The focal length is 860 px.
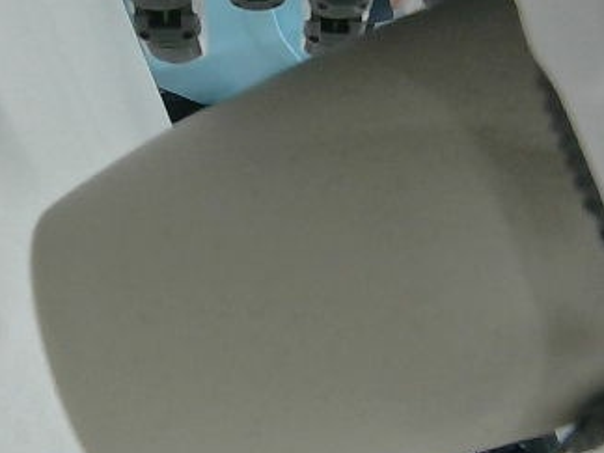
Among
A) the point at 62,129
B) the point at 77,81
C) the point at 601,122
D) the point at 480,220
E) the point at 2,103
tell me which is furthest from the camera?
the point at 77,81

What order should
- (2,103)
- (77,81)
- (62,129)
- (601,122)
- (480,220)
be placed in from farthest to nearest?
1. (77,81)
2. (62,129)
3. (2,103)
4. (480,220)
5. (601,122)

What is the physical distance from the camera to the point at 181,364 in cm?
12.3

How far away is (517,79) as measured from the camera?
11.0cm

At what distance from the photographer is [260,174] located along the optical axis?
0.119 metres

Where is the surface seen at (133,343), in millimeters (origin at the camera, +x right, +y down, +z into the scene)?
(-24, 17, 125)

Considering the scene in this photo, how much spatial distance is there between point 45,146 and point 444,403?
0.872 feet

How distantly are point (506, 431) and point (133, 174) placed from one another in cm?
6.5

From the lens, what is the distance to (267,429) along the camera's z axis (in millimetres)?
123

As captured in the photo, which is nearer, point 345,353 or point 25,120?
point 345,353

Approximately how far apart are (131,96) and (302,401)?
0.385m

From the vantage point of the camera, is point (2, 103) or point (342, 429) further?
point (2, 103)

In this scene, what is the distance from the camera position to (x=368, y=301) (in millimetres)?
113

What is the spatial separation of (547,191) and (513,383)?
2.6 cm

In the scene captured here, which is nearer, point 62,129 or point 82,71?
point 62,129

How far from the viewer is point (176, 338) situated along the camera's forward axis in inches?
4.81

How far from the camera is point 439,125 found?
112 mm

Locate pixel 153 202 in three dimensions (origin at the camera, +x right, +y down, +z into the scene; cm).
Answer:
(-2.2, -0.4, 12.6)

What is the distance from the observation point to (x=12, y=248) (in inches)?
11.64

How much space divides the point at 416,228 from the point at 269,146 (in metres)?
0.024

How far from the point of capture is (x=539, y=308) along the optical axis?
4.34 inches

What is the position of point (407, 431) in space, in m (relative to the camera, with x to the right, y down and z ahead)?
(0.014, 0.028, 0.121)
